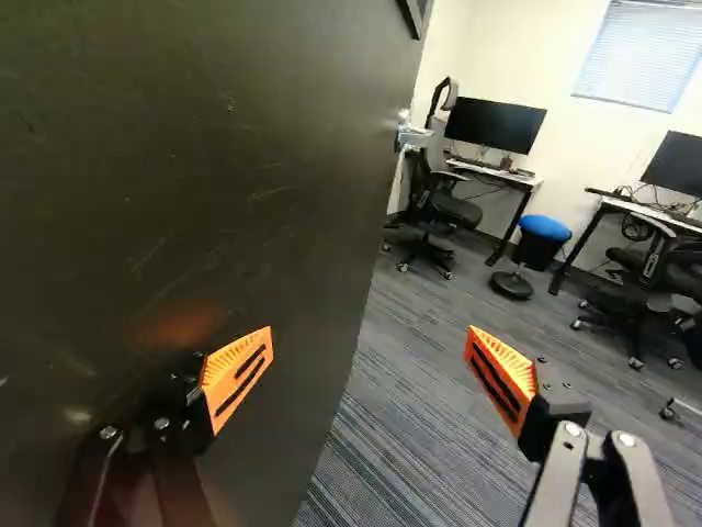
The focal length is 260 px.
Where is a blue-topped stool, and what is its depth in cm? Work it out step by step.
Pixel: (544, 235)
Endpoints: (511, 296), (550, 217)
Apparent span = √((550 - 511)² + (296 - 217)²) = 88 px
Physical span ≈ 60.0 cm
Depth = focal length × physical span / apparent span = 260 × 60.0 / 88 = 177.3 cm
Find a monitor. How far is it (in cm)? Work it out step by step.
Pixel: (498, 125)
Endpoints: (450, 115), (538, 132)
Apparent span = √((538 - 450)² + (132 - 115)²) = 90 px
Physical span ≈ 78.8 cm
Depth = focal length × physical span / apparent span = 260 × 78.8 / 90 = 227.6 cm
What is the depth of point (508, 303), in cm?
192.0
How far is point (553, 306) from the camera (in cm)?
198.0
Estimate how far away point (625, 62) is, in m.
1.877
